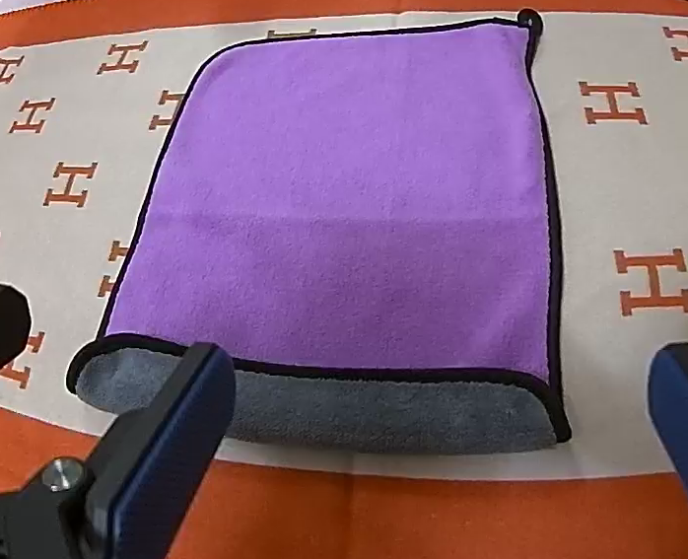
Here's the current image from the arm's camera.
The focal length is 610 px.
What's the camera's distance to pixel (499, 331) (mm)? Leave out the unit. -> 340
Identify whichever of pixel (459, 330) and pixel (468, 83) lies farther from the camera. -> pixel (468, 83)
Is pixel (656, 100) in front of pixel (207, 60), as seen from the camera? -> yes
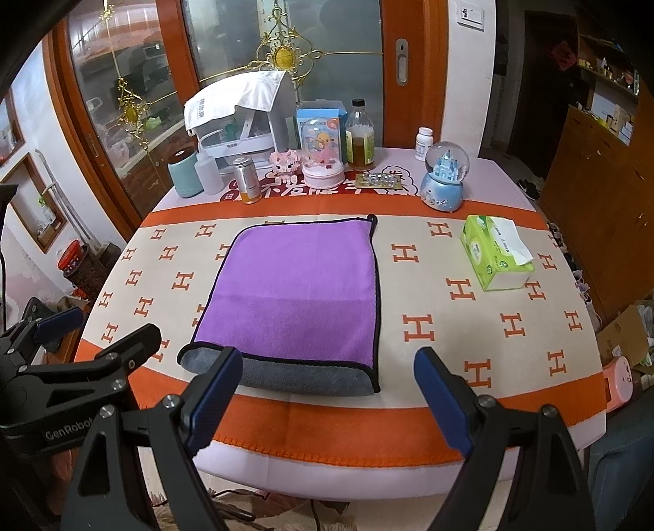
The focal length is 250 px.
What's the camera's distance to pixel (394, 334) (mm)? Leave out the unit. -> 351
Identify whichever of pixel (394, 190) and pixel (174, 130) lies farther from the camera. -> pixel (174, 130)
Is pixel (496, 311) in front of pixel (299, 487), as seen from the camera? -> no
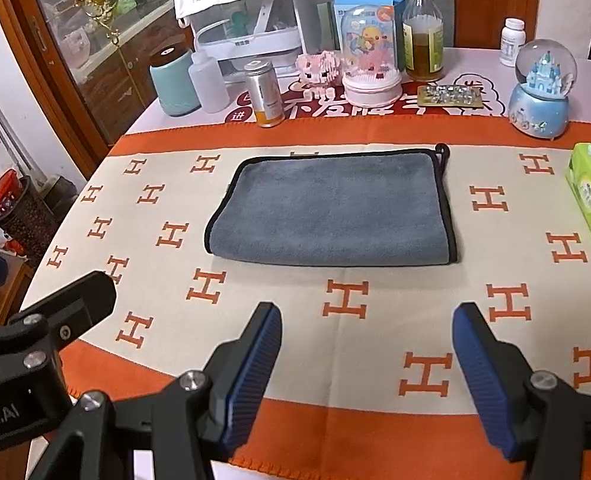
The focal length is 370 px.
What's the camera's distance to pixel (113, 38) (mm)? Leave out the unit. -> 926
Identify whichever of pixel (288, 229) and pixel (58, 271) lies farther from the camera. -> pixel (58, 271)
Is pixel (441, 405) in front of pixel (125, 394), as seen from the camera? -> yes
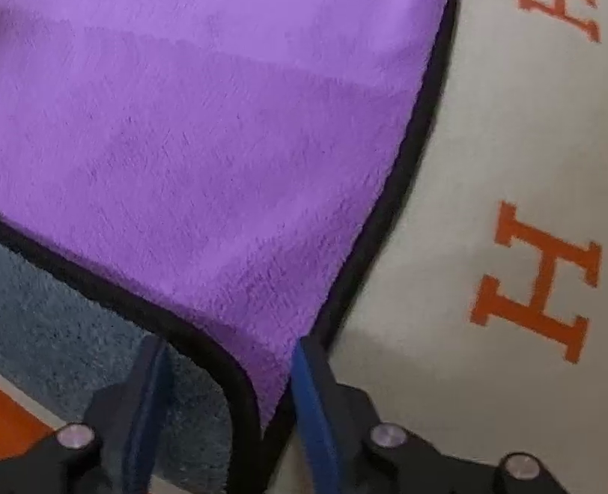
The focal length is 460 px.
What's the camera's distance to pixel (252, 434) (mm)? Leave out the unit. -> 115
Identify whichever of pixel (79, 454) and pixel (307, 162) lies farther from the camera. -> pixel (307, 162)
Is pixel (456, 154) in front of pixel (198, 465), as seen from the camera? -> no
